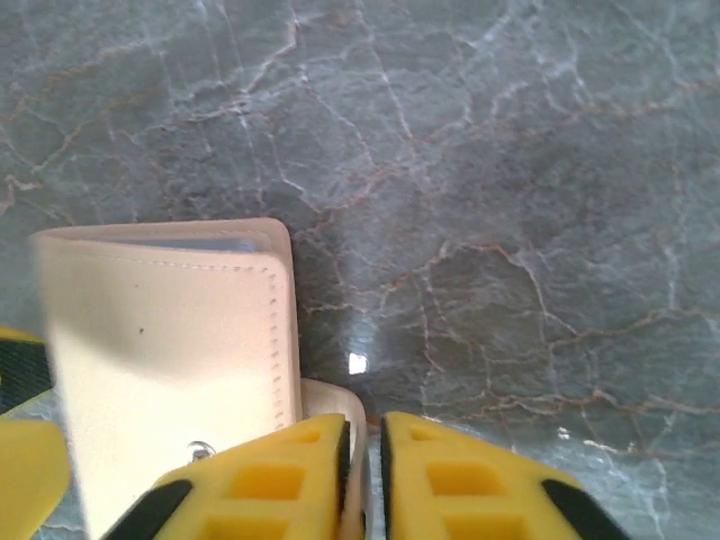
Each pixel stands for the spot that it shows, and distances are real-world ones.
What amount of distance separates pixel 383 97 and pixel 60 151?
9.9 centimetres

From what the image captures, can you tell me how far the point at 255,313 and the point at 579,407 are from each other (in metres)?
0.072

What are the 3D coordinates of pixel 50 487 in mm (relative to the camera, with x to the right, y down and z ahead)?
(-59, 41, 82)

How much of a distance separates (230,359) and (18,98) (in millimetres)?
105

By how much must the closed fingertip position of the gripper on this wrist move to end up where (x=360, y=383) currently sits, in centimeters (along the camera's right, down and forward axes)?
(-0.1, -0.6, 1.7)

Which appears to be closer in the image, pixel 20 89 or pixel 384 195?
pixel 384 195

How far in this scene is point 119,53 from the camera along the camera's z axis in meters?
0.113

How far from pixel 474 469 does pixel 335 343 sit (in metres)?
0.049

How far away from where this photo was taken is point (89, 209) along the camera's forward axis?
0.419 ft

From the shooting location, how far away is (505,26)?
0.273 ft

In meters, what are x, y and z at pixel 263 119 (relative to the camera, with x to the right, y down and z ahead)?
(-0.024, -0.035, 0.104)

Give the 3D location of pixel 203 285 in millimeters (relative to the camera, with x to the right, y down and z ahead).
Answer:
(-35, 4, 95)

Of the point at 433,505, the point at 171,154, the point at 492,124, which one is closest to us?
the point at 433,505

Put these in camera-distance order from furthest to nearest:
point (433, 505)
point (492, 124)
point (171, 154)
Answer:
point (171, 154)
point (492, 124)
point (433, 505)

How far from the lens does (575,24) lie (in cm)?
7.9

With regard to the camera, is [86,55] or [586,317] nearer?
[586,317]

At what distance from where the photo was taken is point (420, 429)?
81 mm

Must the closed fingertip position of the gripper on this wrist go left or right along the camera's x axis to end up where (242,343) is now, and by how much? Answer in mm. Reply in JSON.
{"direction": "left", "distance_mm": 27}

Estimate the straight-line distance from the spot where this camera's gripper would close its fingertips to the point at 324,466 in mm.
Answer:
27

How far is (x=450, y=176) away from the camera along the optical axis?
0.303 feet

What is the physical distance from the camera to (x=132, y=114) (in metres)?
0.116

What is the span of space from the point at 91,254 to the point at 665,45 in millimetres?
127

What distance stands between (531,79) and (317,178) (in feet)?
0.161

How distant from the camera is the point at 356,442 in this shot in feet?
0.338

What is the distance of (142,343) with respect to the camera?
0.105 meters

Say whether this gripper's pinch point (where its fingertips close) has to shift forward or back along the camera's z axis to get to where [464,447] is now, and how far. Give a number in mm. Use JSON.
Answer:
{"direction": "back", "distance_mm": 20}

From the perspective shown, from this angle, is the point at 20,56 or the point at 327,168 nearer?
the point at 327,168
